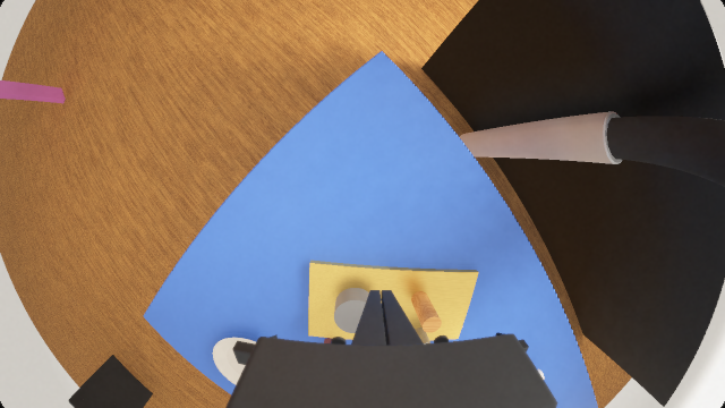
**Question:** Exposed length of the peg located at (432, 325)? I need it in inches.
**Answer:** 2

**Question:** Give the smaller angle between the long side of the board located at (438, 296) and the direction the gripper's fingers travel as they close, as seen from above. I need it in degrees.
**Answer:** 5

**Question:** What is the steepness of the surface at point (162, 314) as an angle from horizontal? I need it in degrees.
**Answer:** 0

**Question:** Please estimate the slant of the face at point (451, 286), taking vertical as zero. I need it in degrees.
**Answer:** 90

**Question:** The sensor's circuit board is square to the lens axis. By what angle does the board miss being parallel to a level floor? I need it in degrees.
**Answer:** 10

